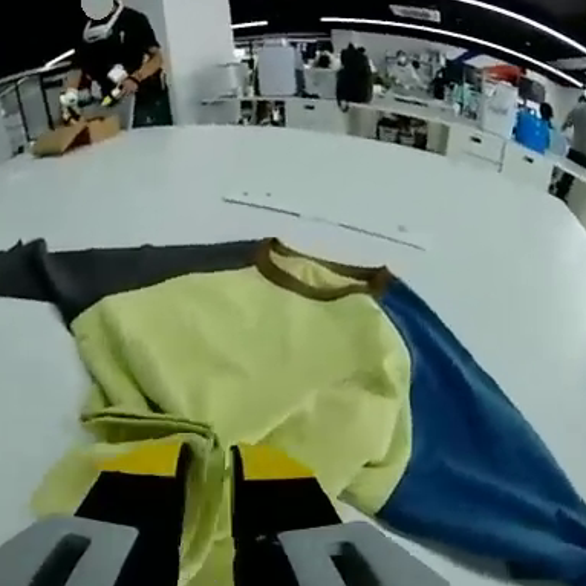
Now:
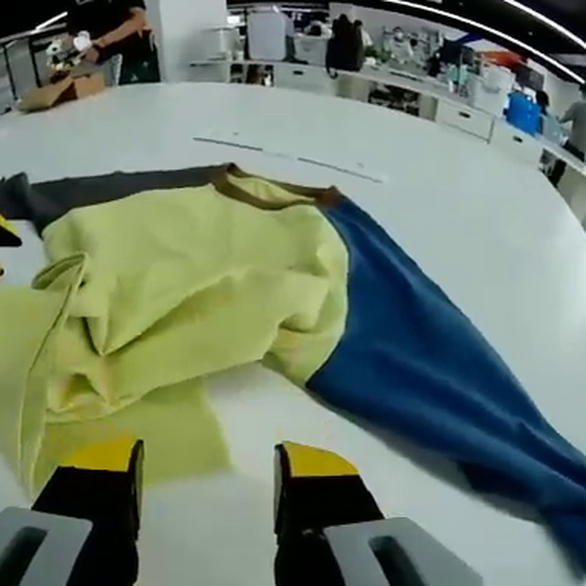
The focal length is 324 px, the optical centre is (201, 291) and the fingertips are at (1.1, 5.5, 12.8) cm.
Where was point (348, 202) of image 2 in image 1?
[400, 285]
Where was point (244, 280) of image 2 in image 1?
[315, 411]
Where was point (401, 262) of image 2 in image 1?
[458, 356]
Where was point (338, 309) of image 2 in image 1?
[406, 429]
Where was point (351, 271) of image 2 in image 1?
[413, 377]
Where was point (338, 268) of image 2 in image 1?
[402, 377]
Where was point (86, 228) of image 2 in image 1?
[124, 326]
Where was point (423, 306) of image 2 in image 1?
[481, 408]
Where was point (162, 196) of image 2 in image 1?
[203, 282]
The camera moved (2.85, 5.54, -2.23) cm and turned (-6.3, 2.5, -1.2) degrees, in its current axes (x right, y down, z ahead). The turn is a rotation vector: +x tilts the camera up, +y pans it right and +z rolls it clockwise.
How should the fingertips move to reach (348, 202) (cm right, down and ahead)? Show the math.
In image 1: (400, 285)
Lens distortion: too large to triangulate
Estimated depth ≈ 28.0 cm
Right of the camera ≈ 14.0 cm
Down from the camera ≈ -8.6 cm
From the fingertips = (right, down, depth) − fingertips = (14.0, -8.6, 28.0) − (1.1, 5.5, 12.8) = (12.9, -14.1, 15.2) cm
Between the fingers? no
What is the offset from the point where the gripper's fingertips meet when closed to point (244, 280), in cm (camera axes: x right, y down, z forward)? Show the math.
In image 1: (315, 411)
Lens distortion: too large to triangulate
Estimated depth ≈ 19.5 cm
Right of the camera = (x − centre x) × depth ÷ focal length = (244 − 201) × 19.5 ÷ 324 = 2.6 cm
Down from the camera = (y − centre y) × depth ÷ focal length = (280 − 291) × 19.5 ÷ 324 = -0.7 cm
From the fingertips = (right, down, depth) − fingertips = (2.6, -0.7, 19.5) − (1.1, 5.5, 12.8) = (1.5, -6.2, 6.7) cm
Between the fingers? no
